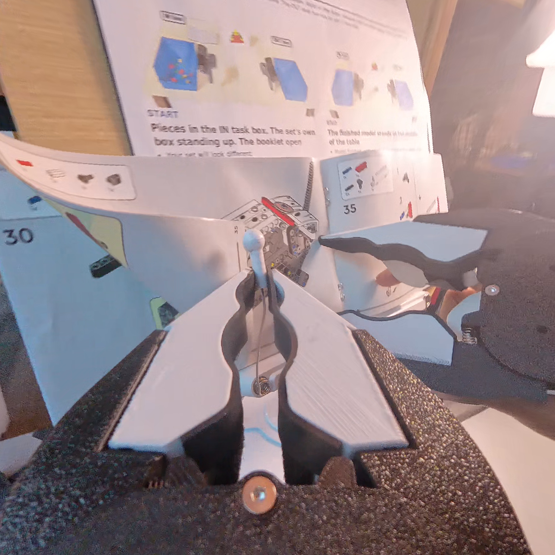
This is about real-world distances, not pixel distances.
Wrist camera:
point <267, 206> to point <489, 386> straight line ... 15cm
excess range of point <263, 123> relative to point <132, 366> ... 13cm
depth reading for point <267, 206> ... 20cm
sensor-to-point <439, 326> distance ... 15cm
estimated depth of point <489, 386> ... 13cm
